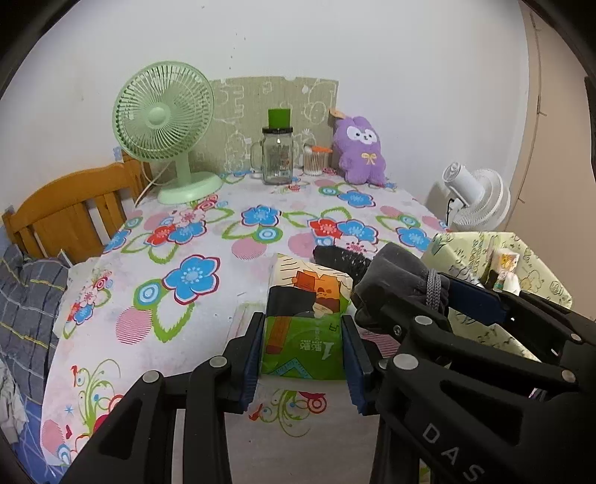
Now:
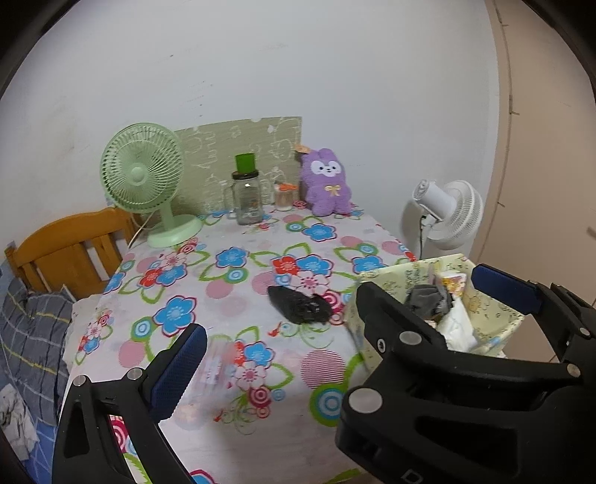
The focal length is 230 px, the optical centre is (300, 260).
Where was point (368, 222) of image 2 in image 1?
[404, 195]
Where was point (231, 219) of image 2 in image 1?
[255, 179]
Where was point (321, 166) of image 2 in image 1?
[358, 133]
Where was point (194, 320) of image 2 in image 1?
[217, 284]
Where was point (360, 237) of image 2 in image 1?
[399, 209]
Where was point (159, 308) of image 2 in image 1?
[172, 269]
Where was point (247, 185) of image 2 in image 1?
[278, 141]
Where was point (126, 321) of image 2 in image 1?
[128, 284]
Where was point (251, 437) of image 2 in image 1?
[303, 440]
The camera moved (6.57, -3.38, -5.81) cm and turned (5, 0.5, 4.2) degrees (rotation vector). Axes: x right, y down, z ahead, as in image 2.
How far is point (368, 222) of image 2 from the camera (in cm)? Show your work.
In image 1: (404, 195)
Lens distortion: too large to triangulate
Depth ~ 60.8 cm
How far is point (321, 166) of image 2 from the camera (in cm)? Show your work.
In image 1: (358, 133)
Lens distortion: too large to triangulate
Depth ~ 62.5 cm
